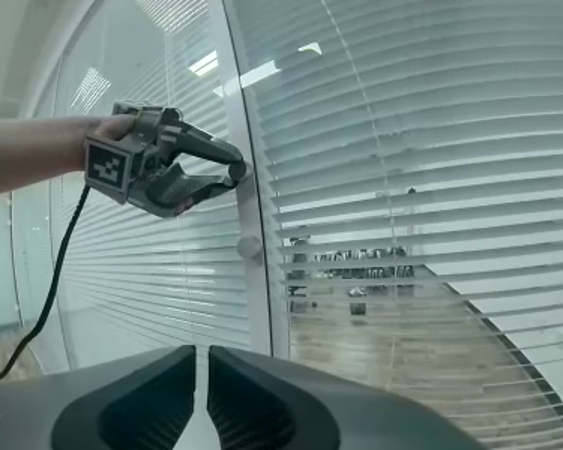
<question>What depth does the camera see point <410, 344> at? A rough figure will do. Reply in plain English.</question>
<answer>Looking through the camera, point <410, 344> is about 0.26 m away.</answer>
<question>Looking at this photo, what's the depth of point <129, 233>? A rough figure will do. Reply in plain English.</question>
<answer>In this image, the depth of point <129, 233> is roughly 0.42 m.</answer>
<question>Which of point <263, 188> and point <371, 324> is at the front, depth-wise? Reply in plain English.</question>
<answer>In the depth comparison of point <263, 188> and point <371, 324>, the closer one is point <371, 324>.</answer>
